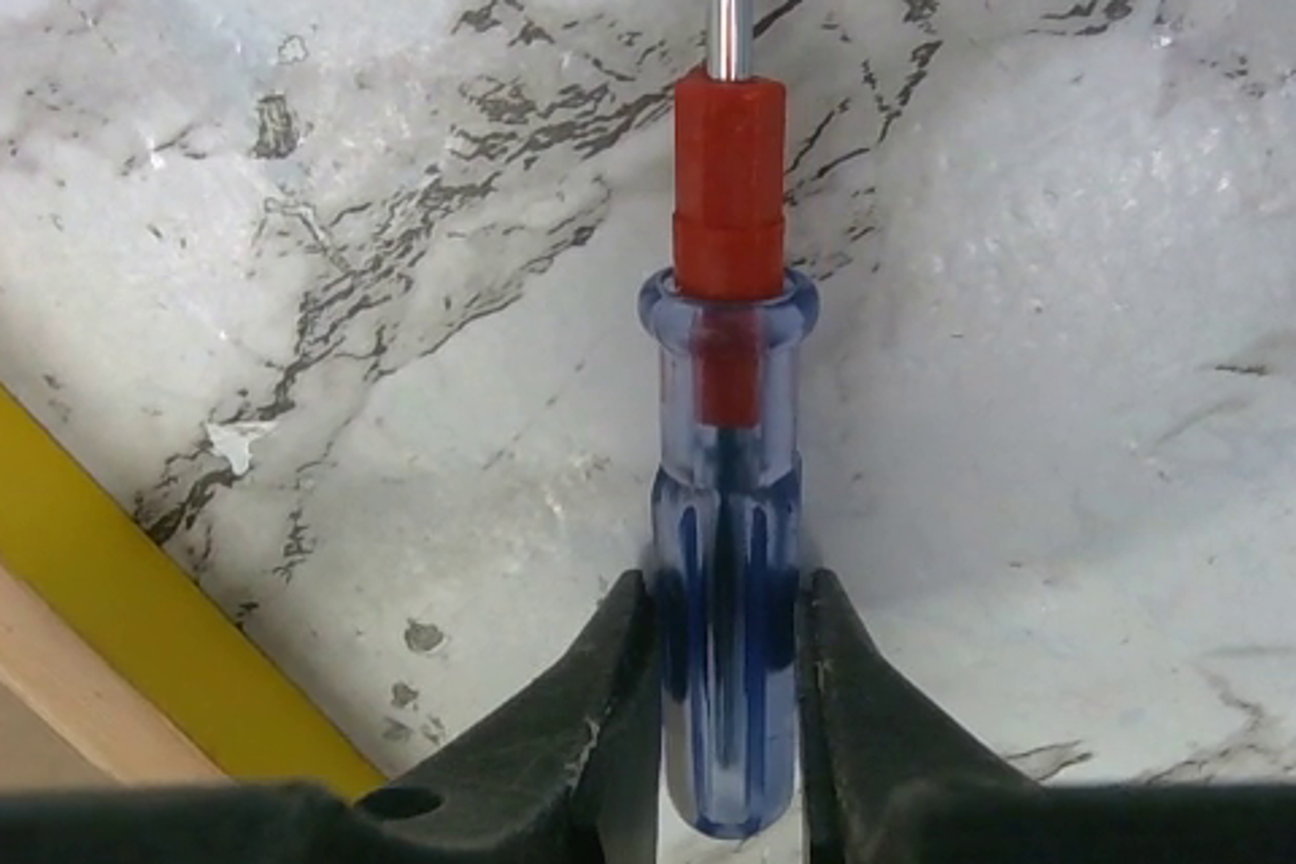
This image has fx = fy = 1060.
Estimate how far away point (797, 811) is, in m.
0.169
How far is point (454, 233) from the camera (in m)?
0.129
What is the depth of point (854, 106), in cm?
12.2
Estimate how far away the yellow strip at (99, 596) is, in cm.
13.9
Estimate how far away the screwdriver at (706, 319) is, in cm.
11.8
